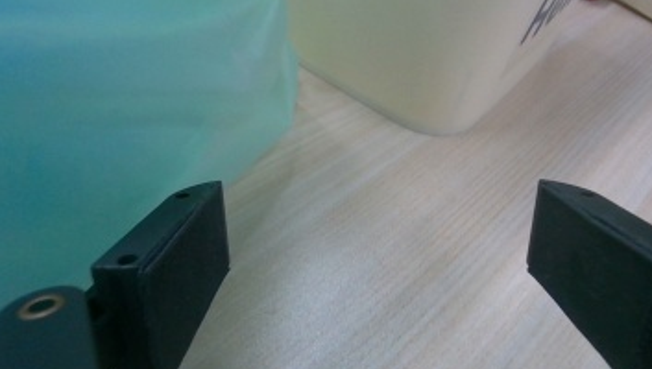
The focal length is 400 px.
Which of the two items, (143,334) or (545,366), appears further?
(545,366)

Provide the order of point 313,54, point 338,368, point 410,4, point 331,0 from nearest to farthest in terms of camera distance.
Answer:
point 338,368
point 410,4
point 331,0
point 313,54

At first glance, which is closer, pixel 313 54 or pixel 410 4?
pixel 410 4

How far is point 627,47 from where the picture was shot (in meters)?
0.238

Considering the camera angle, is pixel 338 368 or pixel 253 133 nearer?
pixel 338 368

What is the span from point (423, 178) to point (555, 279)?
88 mm

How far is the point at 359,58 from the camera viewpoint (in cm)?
17.7

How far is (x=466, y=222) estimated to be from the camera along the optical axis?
0.509 ft

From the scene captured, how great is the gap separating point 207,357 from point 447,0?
139 mm

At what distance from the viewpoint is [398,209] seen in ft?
0.516

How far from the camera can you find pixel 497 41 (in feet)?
0.469

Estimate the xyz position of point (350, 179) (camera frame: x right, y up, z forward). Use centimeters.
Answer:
(1.0, 0.2, 16.5)

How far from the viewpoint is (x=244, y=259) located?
5.59 inches

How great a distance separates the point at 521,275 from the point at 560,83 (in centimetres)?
12.6

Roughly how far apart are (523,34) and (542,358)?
0.119 m

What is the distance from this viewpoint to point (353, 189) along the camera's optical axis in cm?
16.2

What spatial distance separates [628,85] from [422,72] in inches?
5.61

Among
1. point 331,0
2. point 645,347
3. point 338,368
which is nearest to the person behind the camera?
point 645,347

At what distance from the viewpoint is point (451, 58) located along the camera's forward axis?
0.149 m

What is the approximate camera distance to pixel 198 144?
6.65 inches

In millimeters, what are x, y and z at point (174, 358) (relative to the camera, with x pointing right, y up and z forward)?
(-27, -31, 73)

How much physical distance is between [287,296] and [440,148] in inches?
3.71

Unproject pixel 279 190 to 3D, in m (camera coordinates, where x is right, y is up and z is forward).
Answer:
(-0.018, -0.002, 0.160)
